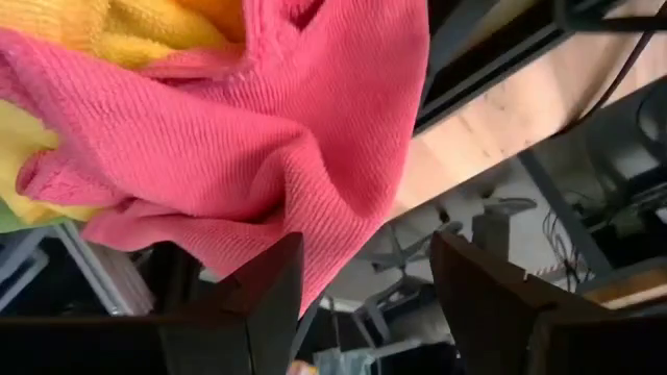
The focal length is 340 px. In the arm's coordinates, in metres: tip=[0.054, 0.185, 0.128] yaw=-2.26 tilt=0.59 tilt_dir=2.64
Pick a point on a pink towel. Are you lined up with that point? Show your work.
Pink towel: pixel (240, 146)
Going straight down, the gripper lands at: (347, 112)
Error right in the image ≈ -0.045 m
Error up in the image ≈ -0.001 m
Image right, in the arm's axes = (cos(yaw), sin(yaw)) = (cos(-2.26), sin(-2.26)) = (-0.636, -0.772)
Image up, in the arm's axes = (-sin(yaw), cos(yaw)) = (0.772, -0.636)
Move = error right × image right + error up × image up = -0.045 × (-0.636, -0.772) + (-0.001) × (0.772, -0.636) = (0.028, 0.035) m
New position = tip + move = (0.054, 0.185) + (0.028, 0.035) = (0.082, 0.220) m
Length of the move = √(0.028² + 0.035²) = 0.045 m
Lined up (within 0.02 m)? 0.045 ≥ 0.02, so no
